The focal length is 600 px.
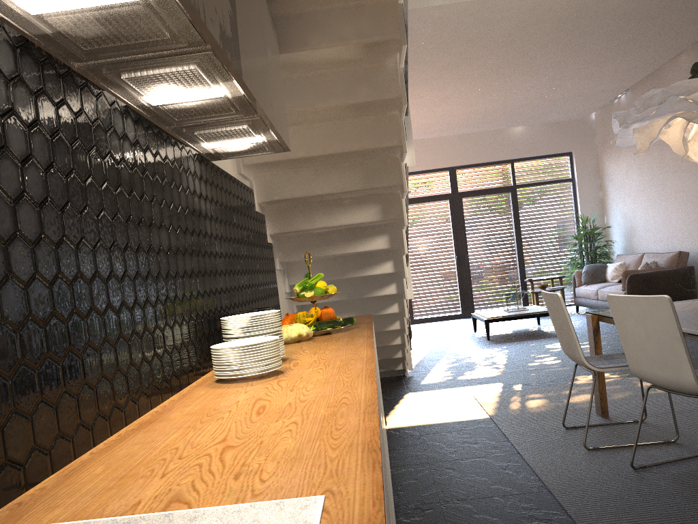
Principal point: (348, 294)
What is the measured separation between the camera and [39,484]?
1.04 m

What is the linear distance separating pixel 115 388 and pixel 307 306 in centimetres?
364

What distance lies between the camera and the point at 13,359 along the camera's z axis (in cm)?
101

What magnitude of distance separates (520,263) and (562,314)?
8370mm

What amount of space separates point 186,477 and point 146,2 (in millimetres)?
835

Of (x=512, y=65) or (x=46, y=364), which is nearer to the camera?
(x=46, y=364)

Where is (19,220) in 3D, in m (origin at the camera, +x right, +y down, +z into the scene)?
(-0.59, -0.13, 1.08)

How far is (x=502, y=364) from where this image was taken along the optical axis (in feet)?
21.0

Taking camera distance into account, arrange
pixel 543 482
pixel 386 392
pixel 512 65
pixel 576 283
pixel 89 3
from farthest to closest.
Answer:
pixel 576 283 > pixel 512 65 > pixel 386 392 > pixel 543 482 > pixel 89 3

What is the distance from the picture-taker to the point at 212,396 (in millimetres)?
1673

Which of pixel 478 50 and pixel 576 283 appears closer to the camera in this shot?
pixel 478 50

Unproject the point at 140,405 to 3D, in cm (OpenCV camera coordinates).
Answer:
(-52, 28, 152)

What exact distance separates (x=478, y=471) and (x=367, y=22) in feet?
7.74

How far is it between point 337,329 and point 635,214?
28.6 feet

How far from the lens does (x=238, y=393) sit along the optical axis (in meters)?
1.68

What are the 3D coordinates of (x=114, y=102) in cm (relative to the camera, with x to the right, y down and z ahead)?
(-61, -50, 158)

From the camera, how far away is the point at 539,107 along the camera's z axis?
9.71 metres

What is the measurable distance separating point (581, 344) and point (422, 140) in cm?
572

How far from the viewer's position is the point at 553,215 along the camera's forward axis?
38.0 feet

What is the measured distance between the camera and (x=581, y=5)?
5741 mm

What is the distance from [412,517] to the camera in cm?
284

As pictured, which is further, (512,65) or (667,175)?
(667,175)

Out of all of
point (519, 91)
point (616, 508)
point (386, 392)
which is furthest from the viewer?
point (519, 91)
